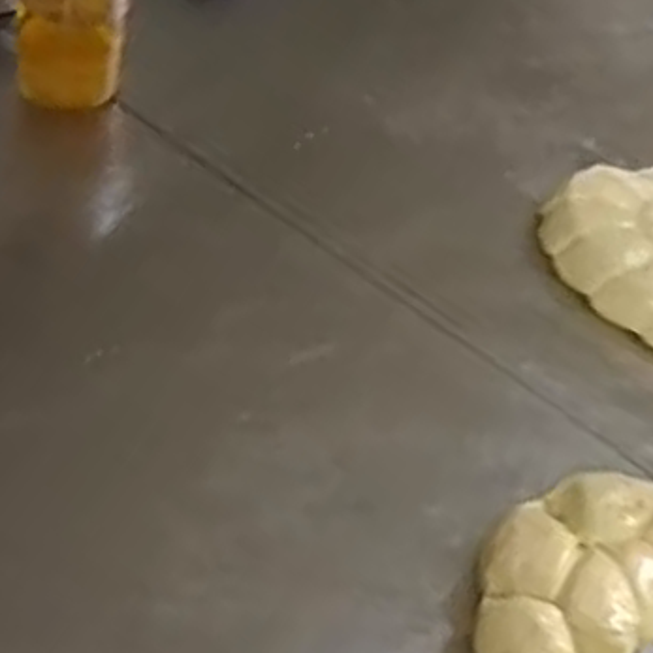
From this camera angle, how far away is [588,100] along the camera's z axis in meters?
1.143

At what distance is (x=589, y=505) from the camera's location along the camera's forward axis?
2.460 feet

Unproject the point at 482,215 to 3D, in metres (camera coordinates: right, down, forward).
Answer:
(0.132, -0.096, 0.983)

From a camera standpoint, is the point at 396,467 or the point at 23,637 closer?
the point at 23,637

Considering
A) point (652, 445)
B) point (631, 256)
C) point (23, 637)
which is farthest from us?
point (631, 256)

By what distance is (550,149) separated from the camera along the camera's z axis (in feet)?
3.459

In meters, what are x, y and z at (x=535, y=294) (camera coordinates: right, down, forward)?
(0.165, -0.027, 0.933)

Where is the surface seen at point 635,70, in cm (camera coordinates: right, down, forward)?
(31.6, -26.4, 118.6)

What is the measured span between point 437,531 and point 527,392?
0.147 metres

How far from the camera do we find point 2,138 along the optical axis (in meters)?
1.112

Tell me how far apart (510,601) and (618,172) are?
0.473 metres

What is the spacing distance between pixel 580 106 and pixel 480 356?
0.380 meters

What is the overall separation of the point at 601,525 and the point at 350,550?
0.154 m

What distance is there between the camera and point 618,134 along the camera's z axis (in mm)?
1123

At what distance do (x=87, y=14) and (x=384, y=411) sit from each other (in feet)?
1.350

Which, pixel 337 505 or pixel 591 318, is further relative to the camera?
pixel 591 318

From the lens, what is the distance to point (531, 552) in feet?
2.343

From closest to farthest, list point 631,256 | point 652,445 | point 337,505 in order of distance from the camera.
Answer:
point 337,505 < point 652,445 < point 631,256

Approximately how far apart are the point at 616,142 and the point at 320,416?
1.589ft

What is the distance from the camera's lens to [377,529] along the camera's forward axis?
75.1cm

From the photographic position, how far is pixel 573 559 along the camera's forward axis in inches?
28.10

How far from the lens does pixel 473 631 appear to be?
698 mm
